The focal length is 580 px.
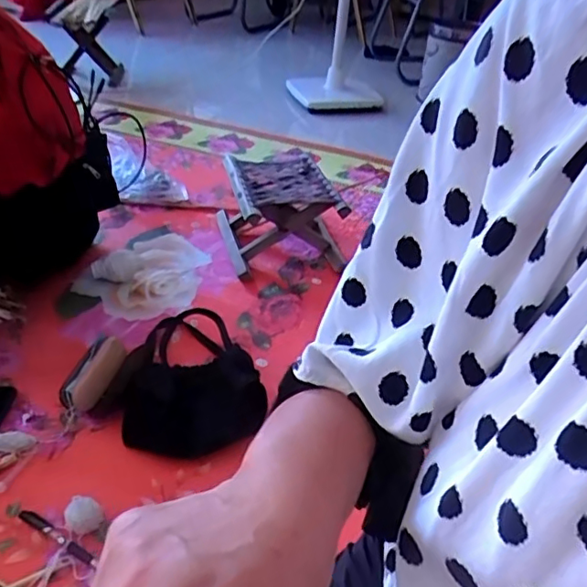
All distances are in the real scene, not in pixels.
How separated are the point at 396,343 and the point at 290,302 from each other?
0.882m

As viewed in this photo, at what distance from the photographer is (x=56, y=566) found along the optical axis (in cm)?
69.2

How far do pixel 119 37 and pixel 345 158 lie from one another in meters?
1.237

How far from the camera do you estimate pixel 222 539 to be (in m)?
0.217

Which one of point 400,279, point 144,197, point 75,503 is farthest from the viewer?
point 144,197

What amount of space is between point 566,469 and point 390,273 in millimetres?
144

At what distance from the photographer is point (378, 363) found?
28.9 centimetres

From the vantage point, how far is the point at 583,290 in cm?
20.1

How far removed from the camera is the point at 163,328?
3.414 feet

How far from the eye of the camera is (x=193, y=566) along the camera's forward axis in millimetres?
203

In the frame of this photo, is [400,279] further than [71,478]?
No

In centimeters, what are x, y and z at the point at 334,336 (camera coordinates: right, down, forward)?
(2.4, 2.6, 34.0)

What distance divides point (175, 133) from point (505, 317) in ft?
5.382

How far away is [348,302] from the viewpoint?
0.328 metres

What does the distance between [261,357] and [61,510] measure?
414 mm

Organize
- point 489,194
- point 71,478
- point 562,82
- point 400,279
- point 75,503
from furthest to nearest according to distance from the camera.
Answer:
1. point 71,478
2. point 75,503
3. point 400,279
4. point 489,194
5. point 562,82

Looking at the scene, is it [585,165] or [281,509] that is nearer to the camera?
[585,165]

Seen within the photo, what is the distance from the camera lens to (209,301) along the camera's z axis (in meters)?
1.121

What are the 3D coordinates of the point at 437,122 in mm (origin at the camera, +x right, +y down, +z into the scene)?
(71, -84, 284)

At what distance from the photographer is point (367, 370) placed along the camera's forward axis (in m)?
0.289

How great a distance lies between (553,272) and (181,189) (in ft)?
4.301

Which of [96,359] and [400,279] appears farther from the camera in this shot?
[96,359]

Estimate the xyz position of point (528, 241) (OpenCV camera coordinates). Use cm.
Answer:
(9.4, -2.1, 23.0)
